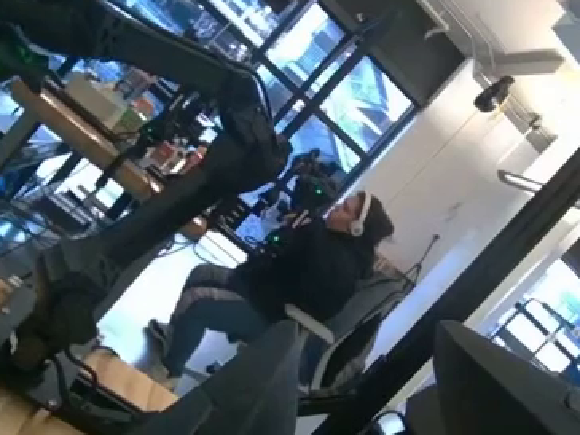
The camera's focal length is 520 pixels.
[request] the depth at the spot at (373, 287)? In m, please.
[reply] 2.26 m
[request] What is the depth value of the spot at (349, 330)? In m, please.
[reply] 2.20 m
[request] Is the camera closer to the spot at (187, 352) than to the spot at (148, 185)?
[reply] No
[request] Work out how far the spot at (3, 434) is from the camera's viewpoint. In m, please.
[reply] 0.54 m
